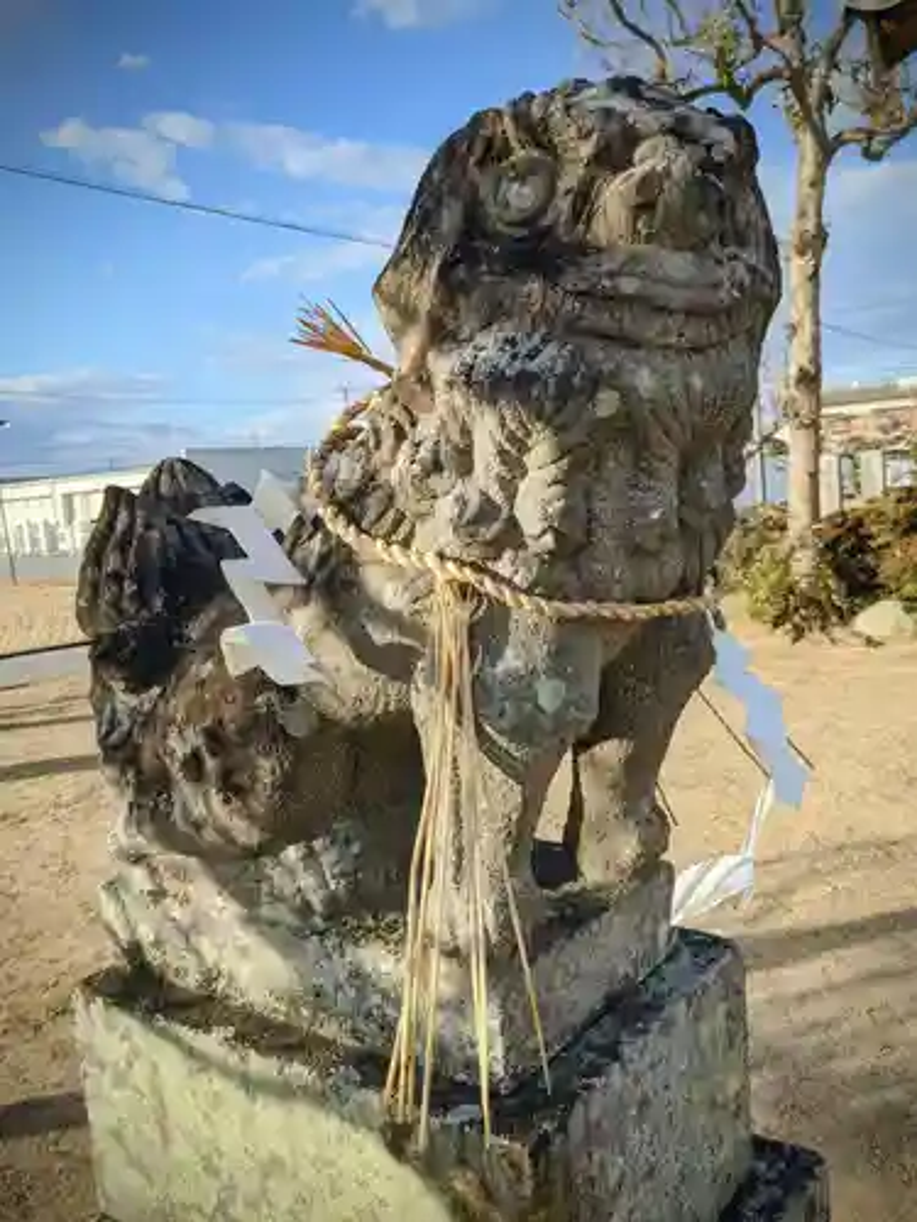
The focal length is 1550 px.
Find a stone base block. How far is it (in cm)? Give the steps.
Pixel: (368, 959)
Edge pixels: (113, 934), (646, 973)
Span in the image = √((646 − 113)² + (973 − 934)²) = 534 px
Real span ≈ 46.1 cm
Distance = focal length × real span / span in the image = 1550 × 46.1 / 534 = 133.8 cm
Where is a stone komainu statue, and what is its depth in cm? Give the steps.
Pixel: (490, 468)
Edge pixels: (196, 988), (717, 116)
Span in the image = √((717 − 196)² + (988 − 116)²) = 1016 px
Real span ≈ 76.3 cm
Distance = focal length × real span / span in the image = 1550 × 76.3 / 1016 = 116.4 cm
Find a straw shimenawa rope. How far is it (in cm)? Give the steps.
Pixel: (443, 761)
Edge pixels: (333, 306), (487, 1135)
Span in the image = √((487 − 333)² + (1135 − 306)²) = 843 px
Real span ≈ 62.7 cm
Distance = focal length × real span / span in the image = 1550 × 62.7 / 843 = 115.3 cm
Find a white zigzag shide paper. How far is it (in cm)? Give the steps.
Pixel: (776, 790)
Edge pixels: (717, 905), (749, 653)
Span in the image = √((749 − 717)² + (905 − 653)²) = 254 px
Real span ≈ 22.6 cm
Distance = focal length × real span / span in the image = 1550 × 22.6 / 254 = 137.9 cm
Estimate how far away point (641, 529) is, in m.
1.149
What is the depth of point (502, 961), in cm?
121.0
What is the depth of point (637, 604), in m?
1.157
